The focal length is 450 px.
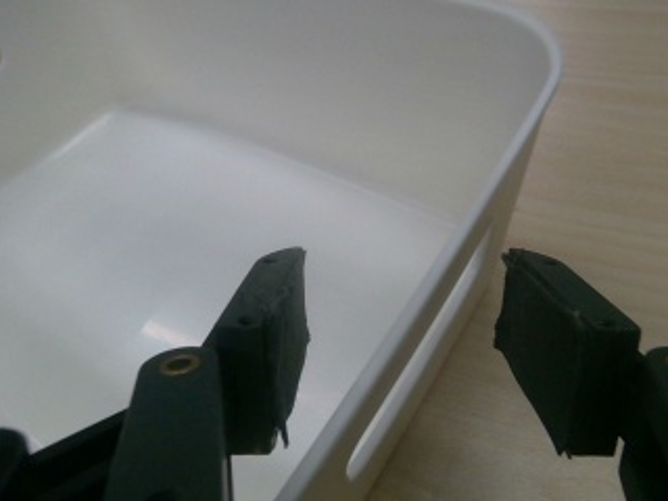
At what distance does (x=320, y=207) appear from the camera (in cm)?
23.0

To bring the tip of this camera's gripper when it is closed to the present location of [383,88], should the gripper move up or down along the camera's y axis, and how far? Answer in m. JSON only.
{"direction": "up", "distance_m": 0.080}

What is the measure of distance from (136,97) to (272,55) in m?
0.122

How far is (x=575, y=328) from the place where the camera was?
7.0 centimetres

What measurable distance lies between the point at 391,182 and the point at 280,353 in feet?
0.515

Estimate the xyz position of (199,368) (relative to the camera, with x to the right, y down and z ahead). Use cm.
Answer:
(-1.9, 1.7, 6.7)

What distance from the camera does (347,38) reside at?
193 mm

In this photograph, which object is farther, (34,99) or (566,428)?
(34,99)

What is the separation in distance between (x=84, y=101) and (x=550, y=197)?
0.279 metres

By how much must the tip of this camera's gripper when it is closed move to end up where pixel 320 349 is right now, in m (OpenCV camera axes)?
(-0.021, 0.033, 0.077)

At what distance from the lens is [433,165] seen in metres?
0.203

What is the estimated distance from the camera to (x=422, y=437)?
16.3 centimetres

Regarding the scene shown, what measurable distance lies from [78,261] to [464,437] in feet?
0.661

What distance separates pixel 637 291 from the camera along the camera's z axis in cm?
18.1

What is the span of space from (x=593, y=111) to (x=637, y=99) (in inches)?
1.09

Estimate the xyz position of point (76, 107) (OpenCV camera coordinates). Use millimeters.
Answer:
(-159, -88, 288)

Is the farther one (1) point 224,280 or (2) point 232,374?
(1) point 224,280

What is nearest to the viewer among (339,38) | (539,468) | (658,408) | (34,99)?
(658,408)

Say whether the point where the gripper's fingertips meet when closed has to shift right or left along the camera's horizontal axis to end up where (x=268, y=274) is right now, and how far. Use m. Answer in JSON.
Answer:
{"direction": "left", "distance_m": 0.029}

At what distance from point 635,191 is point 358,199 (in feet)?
0.444

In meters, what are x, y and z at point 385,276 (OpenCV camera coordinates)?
(0.023, 0.012, 0.202)

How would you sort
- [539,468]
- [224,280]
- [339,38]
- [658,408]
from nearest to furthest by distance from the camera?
[658,408] < [539,468] < [339,38] < [224,280]

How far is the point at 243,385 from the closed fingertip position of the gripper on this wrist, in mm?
50

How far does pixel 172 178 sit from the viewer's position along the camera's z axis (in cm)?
26.2

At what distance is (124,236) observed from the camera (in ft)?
0.793

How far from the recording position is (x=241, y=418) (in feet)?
0.249

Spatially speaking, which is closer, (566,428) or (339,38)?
(566,428)
